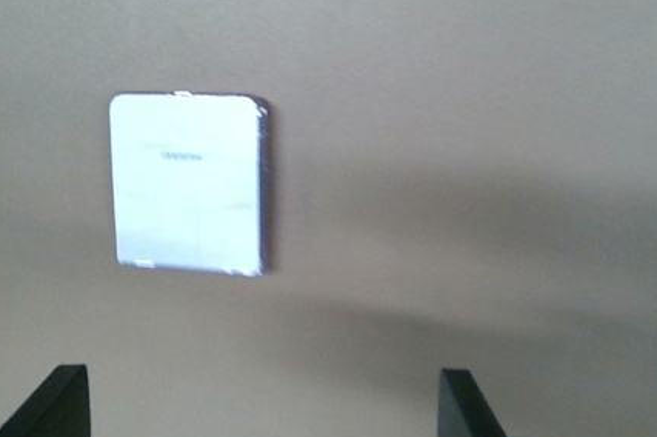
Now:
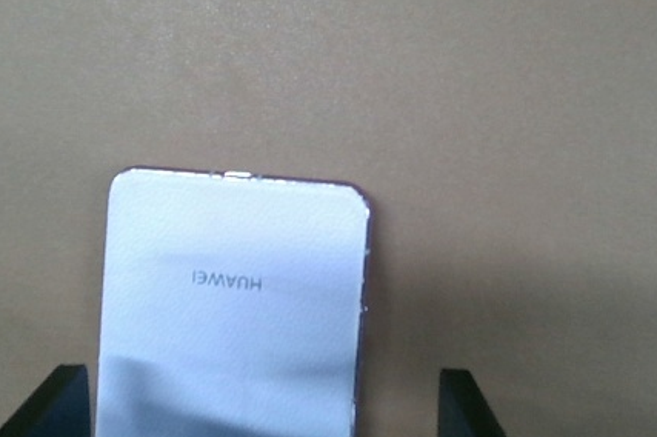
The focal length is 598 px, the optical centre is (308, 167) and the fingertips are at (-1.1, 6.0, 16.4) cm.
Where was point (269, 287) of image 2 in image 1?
[205, 159]
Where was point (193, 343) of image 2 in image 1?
[165, 194]
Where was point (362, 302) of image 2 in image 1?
[260, 164]
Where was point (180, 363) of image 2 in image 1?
[160, 205]
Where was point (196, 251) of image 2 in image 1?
[163, 140]
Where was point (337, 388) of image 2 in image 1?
[249, 215]
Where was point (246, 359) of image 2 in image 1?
[196, 201]
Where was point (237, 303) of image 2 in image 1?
[188, 169]
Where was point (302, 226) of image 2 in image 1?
[223, 123]
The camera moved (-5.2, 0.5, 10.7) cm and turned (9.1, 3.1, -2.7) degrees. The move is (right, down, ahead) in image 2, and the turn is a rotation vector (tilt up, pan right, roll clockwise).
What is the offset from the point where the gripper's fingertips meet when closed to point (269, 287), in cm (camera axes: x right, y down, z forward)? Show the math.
Same point in image 1: (205, 159)
Lens distortion: small
With the camera's turn undone = (205, 159) rotated by (-9.1, -3.1, 2.7) degrees = (168, 249)
Shift in x = 168 − 269 = -101 px
Pixels from centre = 168 − 308 = -140 px
Depth = (focal length × move right − pixels from centre × move ahead) / shift = (598 × (-5.2) − (-140) × 10.7) / (-101) = (-3109.6 − (-1498)) / (-101) = -1611.6 / (-101) = 16.0 cm
Right of the camera = (x − centre x) × depth / focal length = (269 − 308) × 16.0 / 598 = -1.0 cm
Down from the camera = (y − centre y) × depth / focal length = (287 − 167) × 16.0 / 598 = 3.2 cm
Offset = (right, down, depth) − fingertips = (-1.0, 3.2, 16.0) − (-1.1, 6.0, 16.4) = (0.1, -2.8, -0.4) cm
Would closing now pinch that exact spot? no
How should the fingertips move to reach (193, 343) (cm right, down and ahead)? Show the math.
Same point in image 1: (165, 194)
Lens distortion: small
With the camera's turn undone = (165, 194) rotated by (-9.1, -3.1, 2.7) degrees = (124, 284)
Shift in x = 124 − 193 = -69 px
Pixels from centre = 124 − 308 = -184 px
Depth = (focal length × move right − pixels from centre × move ahead) / shift = (598 × (-5.2) − (-184) × 10.7) / (-69) = (-3109.6 − (-1968.8)) / (-69) = -1140.8 / (-69) = 16.5 cm
Right of the camera = (x − centre x) × depth / focal length = (193 − 308) × 16.5 / 598 = -3.2 cm
Down from the camera = (y − centre y) × depth / focal length = (343 − 167) × 16.5 / 598 = 4.9 cm
Offset = (right, down, depth) − fingertips = (-3.2, 4.9, 16.5) − (-1.1, 6.0, 16.4) = (-2.1, -1.1, 0.1) cm
Would closing now pinch that exact spot? maybe
